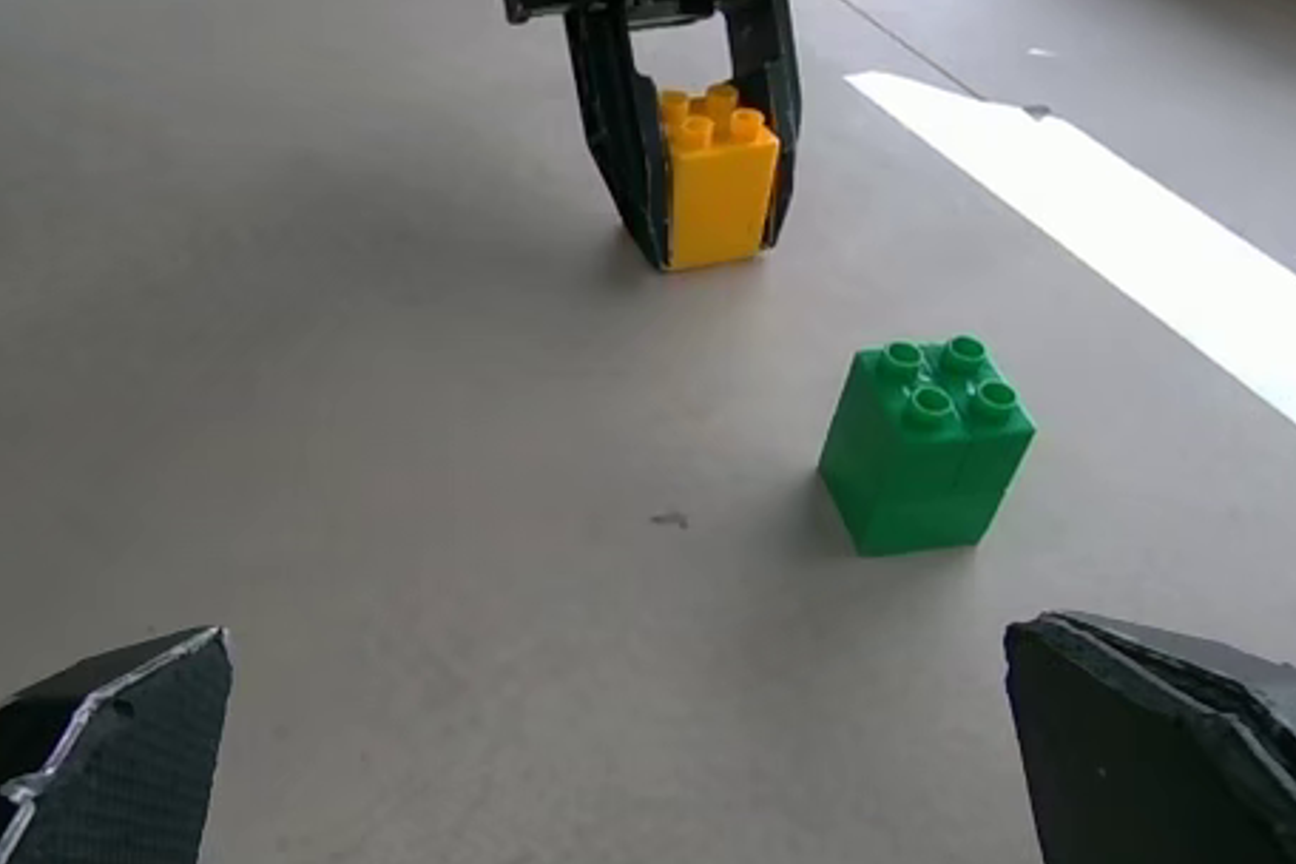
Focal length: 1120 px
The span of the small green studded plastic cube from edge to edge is 5cm.
